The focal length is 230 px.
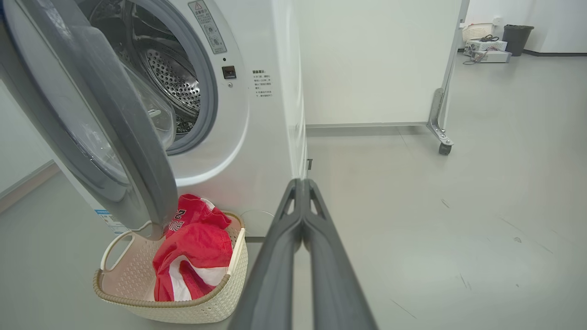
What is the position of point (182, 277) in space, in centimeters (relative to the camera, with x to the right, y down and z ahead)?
(-21.3, 22.2, 44.5)

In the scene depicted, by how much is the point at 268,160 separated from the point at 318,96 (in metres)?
0.602

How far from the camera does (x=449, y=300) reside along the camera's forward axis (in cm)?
44.8

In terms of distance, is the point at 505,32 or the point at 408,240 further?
the point at 505,32

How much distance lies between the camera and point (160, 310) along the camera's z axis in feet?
1.239

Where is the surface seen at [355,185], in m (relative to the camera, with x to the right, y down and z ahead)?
(0.219, 0.071, 0.769)

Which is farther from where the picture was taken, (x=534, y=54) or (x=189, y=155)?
(x=534, y=54)

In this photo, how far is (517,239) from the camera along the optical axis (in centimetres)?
54.0

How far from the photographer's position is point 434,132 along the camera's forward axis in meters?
0.935

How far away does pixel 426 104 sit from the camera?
3.082 ft

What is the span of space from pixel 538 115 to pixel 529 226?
0.898m

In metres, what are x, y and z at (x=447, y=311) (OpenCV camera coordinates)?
(0.310, 0.289, 0.432)

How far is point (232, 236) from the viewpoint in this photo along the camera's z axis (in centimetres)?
55.2

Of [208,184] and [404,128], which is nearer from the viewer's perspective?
[208,184]

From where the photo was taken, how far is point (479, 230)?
1.889 ft

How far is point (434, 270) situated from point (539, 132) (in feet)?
3.143

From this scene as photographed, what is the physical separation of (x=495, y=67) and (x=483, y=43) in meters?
0.453

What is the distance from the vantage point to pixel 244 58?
0.335 m

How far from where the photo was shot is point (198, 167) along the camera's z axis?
48.6cm

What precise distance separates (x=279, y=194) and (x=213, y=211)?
157mm

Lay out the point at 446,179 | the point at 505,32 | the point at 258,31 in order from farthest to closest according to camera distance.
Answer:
the point at 505,32 > the point at 446,179 > the point at 258,31

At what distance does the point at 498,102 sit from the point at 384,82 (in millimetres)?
878

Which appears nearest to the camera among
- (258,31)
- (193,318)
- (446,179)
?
(258,31)
